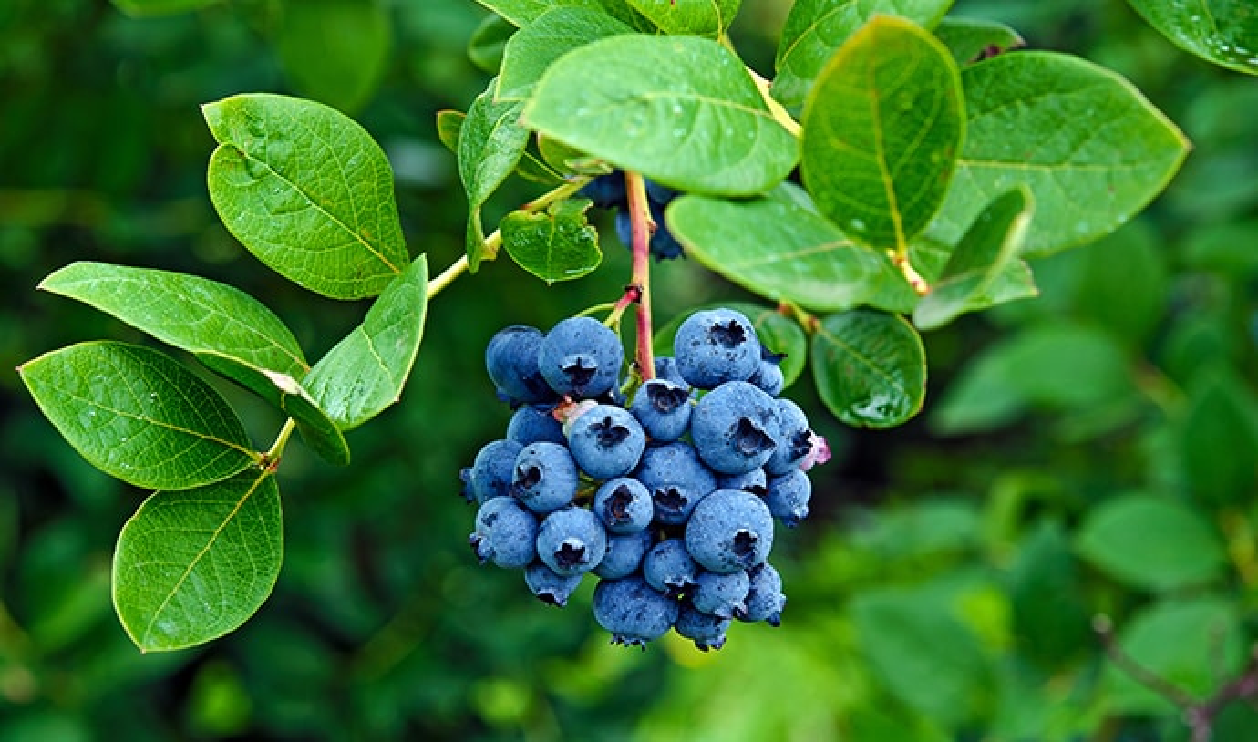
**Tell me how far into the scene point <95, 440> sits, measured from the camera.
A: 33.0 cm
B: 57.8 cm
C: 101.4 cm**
A

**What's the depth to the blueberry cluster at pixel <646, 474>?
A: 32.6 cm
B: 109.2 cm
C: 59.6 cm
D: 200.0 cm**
A

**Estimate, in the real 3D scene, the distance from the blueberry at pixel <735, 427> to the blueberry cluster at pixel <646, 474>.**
1.7 cm.

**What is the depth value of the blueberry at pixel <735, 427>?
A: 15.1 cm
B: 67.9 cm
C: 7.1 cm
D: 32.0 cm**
D

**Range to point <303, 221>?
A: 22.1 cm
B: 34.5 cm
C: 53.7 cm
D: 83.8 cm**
B

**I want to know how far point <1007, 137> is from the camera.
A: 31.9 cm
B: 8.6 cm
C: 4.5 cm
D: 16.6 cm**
A

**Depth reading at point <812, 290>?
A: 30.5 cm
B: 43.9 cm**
A

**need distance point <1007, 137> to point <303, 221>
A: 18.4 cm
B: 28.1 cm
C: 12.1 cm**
C

